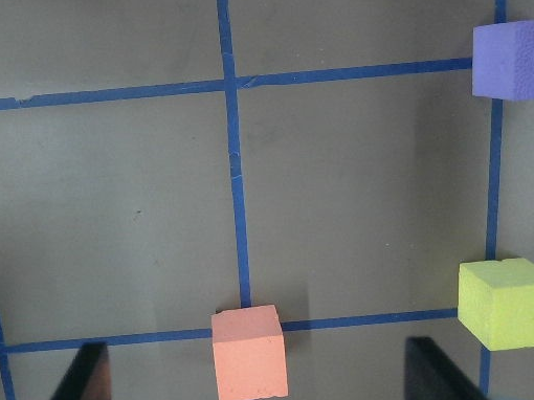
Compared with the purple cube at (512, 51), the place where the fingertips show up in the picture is lower.
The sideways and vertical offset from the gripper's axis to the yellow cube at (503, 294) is 23cm to the right and 7cm down.
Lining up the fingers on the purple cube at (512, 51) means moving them 21cm to the right and 13cm up.
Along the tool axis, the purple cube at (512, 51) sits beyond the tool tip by 22cm.
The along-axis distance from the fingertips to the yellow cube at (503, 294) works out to 24cm.
